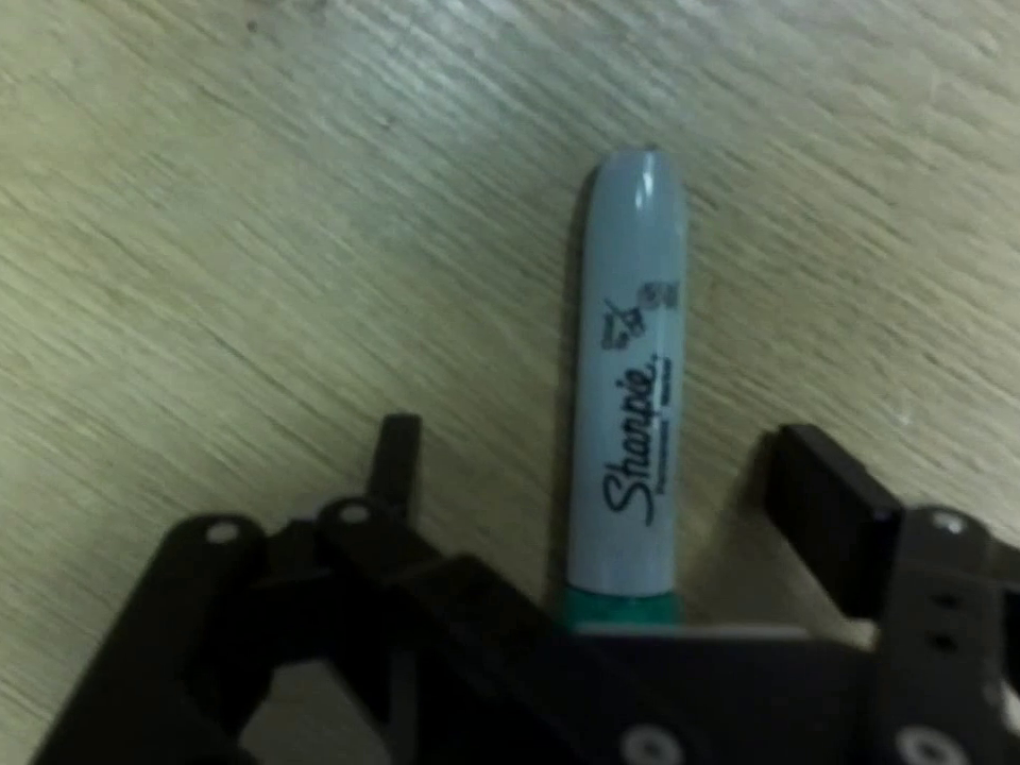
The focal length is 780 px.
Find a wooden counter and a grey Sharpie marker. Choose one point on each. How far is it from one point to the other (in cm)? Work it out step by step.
Wooden counter: pixel (70, 265), depth ≈ 16.2 cm
Grey Sharpie marker: pixel (628, 371), depth ≈ 15.1 cm
Offset in the image plane ≈ 11.6 cm
Depth offset = 16.2 - 15.1 = 1.1 cm
Distance = sqrt(offset in the image plane^2 + depth offset^2) = sqrt(11.6^2 + 1.1^2) = 11.7 cm
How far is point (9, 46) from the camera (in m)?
0.16
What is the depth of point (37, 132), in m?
0.16
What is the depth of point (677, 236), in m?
0.15
